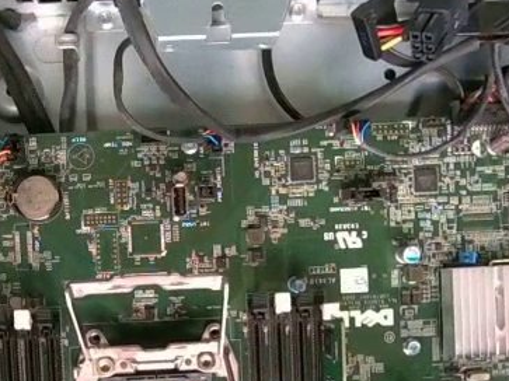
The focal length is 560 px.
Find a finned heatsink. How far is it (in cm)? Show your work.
Position in the image: (494, 306)
Edge pixels: (492, 266), (497, 356)
Size in the image = sqrt((497 - 492)**2 + (356 - 266)**2) = 90 px
Physical size ~ 4.1 cm
Distance from the camera = focal length * physical size / size in the image = 560 * 4.1 / 90 = 25.5 cm
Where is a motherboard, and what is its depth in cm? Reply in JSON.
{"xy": [419, 300], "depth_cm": 25.9}
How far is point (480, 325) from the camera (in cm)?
24.9
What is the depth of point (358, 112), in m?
0.27
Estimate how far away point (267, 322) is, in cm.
25.5
